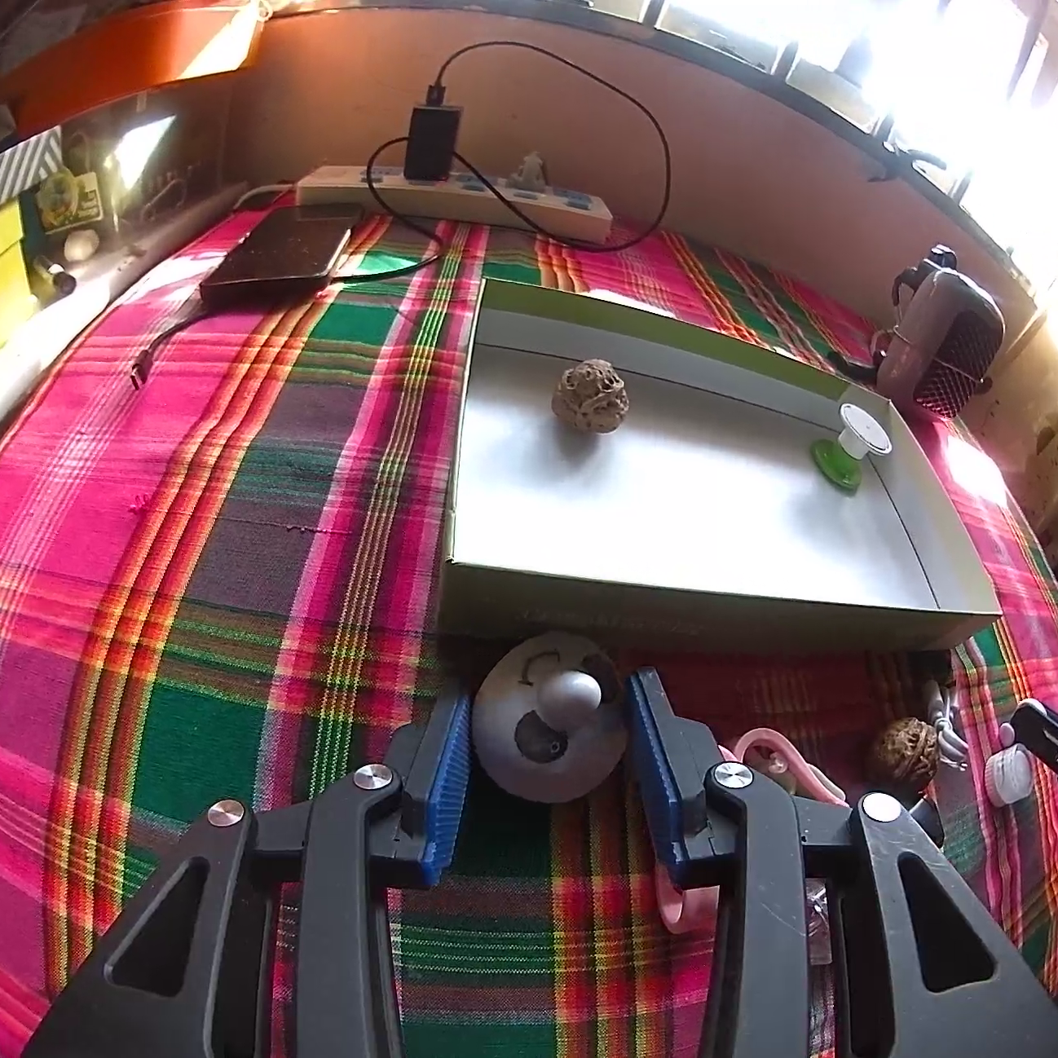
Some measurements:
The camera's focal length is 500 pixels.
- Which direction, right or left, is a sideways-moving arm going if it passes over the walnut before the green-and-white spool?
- Right.
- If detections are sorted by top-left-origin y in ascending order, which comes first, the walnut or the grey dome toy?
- The walnut.
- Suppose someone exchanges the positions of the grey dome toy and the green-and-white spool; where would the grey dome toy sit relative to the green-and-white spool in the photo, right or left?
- Right.
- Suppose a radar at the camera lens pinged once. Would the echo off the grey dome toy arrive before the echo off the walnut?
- Yes.
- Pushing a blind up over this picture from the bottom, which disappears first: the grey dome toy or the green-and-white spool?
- The grey dome toy.
